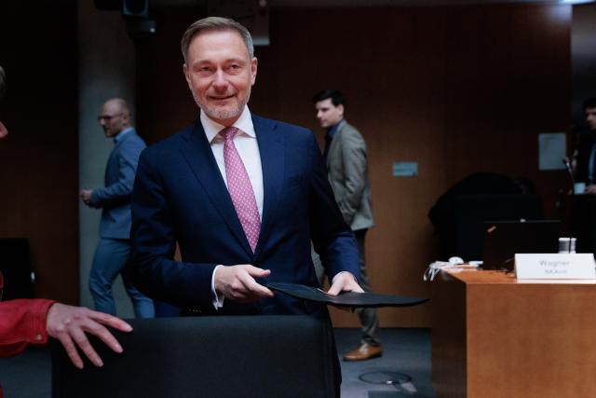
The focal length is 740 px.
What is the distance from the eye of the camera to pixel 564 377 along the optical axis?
2854 millimetres

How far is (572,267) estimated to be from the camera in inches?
114

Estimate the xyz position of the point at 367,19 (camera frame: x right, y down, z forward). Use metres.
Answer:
(0.59, -1.52, 6.25)

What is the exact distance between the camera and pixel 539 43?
6184 millimetres

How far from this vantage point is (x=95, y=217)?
18.7 ft

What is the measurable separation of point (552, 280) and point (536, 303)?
121mm

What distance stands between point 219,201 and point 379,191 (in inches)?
191

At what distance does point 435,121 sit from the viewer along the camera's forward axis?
6.25m

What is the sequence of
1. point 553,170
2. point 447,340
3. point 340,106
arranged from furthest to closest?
point 553,170 > point 340,106 > point 447,340

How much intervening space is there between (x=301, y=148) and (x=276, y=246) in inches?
9.4

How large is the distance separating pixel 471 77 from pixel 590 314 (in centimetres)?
371

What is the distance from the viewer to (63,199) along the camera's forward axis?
633cm

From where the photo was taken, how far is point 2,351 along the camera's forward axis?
1.11 metres

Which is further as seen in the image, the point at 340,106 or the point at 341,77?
the point at 341,77

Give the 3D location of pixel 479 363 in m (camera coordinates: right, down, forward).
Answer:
(0.72, 0.65, 2.92)

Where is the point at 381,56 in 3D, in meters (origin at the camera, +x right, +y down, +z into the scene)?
(0.71, -1.21, 6.27)

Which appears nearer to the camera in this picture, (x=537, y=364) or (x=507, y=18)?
(x=537, y=364)

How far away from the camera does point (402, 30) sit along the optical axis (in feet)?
20.5

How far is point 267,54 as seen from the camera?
20.6ft

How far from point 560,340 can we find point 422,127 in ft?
11.8

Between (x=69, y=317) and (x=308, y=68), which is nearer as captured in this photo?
(x=69, y=317)

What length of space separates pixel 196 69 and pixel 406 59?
16.3 feet

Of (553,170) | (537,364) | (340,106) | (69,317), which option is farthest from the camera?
(553,170)
